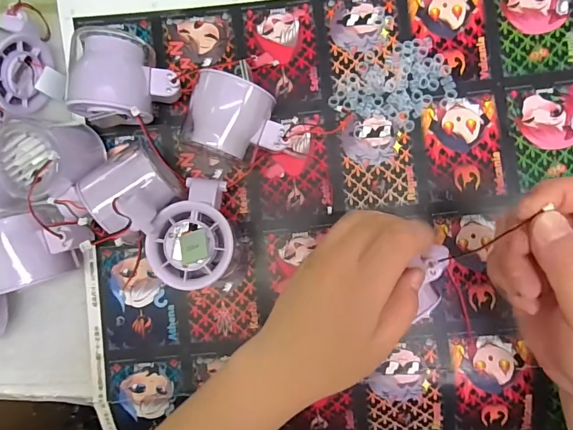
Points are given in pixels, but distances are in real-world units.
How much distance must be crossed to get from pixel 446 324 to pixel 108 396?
0.273 meters

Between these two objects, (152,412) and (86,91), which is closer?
(86,91)

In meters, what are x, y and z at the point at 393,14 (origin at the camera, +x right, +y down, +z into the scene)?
(0.086, -0.161, 0.320)

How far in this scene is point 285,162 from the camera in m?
0.325

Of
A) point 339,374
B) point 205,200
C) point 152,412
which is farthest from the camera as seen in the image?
point 152,412

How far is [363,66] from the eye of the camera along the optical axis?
32.0cm

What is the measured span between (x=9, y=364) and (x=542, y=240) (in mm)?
394

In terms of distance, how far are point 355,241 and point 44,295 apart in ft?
0.865

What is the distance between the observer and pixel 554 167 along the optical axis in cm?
30.3

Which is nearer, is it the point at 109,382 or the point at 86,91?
the point at 86,91

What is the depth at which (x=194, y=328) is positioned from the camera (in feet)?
1.060

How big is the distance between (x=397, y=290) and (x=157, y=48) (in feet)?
0.872

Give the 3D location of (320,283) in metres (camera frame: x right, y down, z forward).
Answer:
(0.020, 0.041, 0.239)

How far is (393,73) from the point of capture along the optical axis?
12.49 inches

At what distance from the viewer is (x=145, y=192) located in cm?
27.7

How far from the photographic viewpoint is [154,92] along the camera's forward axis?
29.7cm

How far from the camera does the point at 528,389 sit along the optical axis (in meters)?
0.296

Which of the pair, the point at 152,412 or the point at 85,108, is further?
the point at 152,412

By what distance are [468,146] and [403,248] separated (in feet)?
0.454

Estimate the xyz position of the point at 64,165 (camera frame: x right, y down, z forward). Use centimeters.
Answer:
(-15.7, -3.5, 28.5)

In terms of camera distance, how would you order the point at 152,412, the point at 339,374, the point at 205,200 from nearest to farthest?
the point at 339,374 < the point at 205,200 < the point at 152,412

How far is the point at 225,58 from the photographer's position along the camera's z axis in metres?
0.332

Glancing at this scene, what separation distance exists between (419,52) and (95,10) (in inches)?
10.37
